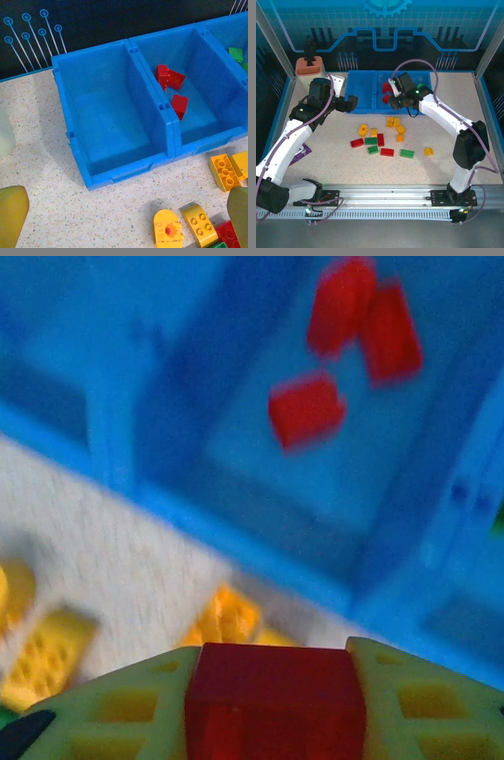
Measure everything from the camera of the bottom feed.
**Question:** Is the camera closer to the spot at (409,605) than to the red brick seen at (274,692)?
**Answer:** no

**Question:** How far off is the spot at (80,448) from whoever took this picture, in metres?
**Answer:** The spot at (80,448) sits about 0.229 metres away.

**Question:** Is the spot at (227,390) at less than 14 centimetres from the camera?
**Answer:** no

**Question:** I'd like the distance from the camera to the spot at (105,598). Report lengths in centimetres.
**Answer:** 26.7 centimetres.

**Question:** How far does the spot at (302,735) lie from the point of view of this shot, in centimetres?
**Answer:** 6.9 centimetres.

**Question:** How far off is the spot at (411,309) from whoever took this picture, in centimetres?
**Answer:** Around 29.1 centimetres.

